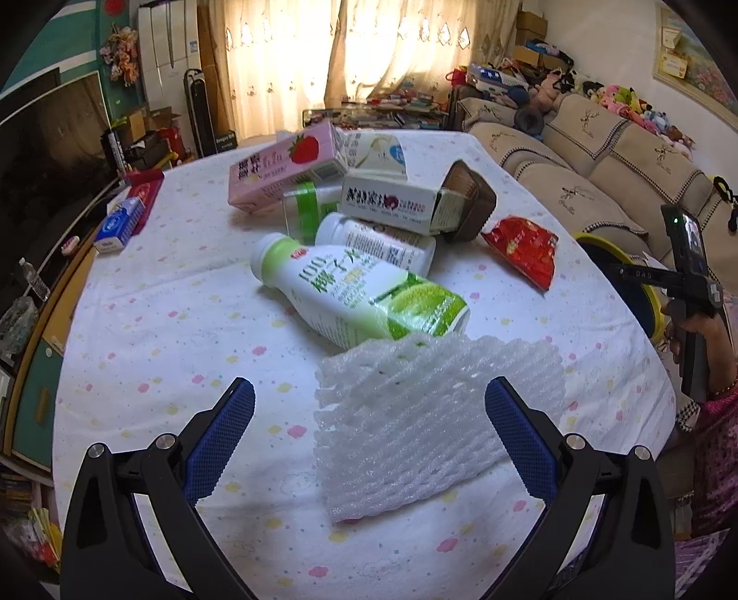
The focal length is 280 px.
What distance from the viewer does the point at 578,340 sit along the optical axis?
195mm

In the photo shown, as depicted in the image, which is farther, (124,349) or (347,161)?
(347,161)

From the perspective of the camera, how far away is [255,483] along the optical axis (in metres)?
0.128

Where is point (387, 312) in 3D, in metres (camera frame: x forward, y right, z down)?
(0.143, 0.011, 0.004)

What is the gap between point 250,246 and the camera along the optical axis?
24.9 centimetres

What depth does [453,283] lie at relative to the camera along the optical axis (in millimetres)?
228

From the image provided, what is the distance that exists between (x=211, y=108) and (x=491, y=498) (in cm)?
284.2

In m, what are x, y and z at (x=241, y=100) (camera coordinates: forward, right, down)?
(2.016, -1.204, -1.964)

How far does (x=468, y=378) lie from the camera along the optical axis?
12.3 centimetres

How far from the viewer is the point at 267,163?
0.243 m

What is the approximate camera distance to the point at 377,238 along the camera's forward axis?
0.192 m

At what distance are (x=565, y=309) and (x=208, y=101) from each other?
2781 mm

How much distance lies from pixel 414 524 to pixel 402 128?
8.532 feet

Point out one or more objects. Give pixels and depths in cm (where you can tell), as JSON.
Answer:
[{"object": "pink strawberry carton", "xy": [286, 166], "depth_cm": 23.5}, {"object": "blue tissue pack", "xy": [118, 226]}, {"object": "green-and-white bottle", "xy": [355, 296], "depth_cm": 14.9}, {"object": "red wrapper", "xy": [526, 249], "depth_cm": 25.0}, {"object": "white foam net", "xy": [434, 416]}, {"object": "table", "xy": [152, 351], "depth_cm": 17.4}]

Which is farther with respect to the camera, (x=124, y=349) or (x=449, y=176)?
(x=449, y=176)

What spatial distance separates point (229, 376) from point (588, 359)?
0.279 meters

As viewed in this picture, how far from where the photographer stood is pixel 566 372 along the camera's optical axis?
177 mm
